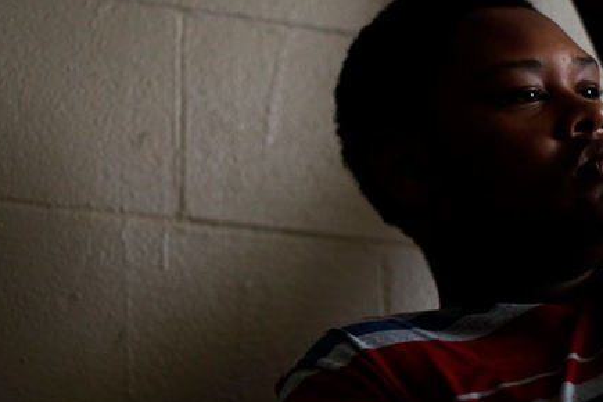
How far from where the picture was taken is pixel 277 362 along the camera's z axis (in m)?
1.61

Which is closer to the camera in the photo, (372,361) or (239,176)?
(372,361)

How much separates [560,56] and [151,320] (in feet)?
1.76

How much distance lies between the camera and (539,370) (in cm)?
128

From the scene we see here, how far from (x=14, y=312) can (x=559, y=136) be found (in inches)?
24.1

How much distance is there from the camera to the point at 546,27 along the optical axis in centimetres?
151

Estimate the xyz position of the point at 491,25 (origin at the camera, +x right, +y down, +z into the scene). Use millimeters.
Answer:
(205, -189, 1507)

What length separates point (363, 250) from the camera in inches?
66.4

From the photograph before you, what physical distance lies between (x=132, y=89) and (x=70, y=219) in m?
0.18

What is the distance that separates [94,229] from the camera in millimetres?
1563

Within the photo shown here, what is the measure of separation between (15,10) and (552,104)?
24.4 inches

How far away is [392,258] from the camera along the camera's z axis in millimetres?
1707

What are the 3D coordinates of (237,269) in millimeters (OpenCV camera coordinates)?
(-74, 80, 1613)

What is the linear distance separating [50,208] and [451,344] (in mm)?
506

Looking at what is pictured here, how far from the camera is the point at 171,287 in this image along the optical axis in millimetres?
1578

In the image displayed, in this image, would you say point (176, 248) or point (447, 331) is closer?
point (447, 331)

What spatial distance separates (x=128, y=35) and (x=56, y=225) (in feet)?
0.82

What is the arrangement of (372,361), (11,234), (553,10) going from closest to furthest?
(372,361) < (11,234) < (553,10)

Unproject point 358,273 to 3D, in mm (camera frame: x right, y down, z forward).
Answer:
(69, 88, 1675)

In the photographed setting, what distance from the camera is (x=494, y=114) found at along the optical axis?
1.44 meters

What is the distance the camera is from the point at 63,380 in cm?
151

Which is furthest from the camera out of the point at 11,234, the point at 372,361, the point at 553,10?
the point at 553,10
